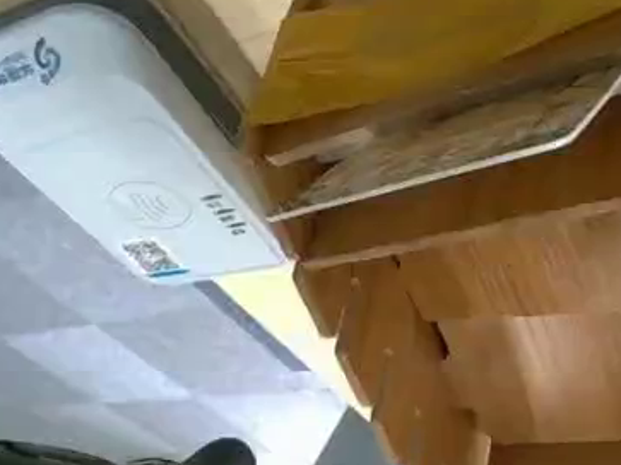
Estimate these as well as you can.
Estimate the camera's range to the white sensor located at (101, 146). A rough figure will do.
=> 0.25 metres
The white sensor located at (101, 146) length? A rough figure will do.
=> 0.12 metres
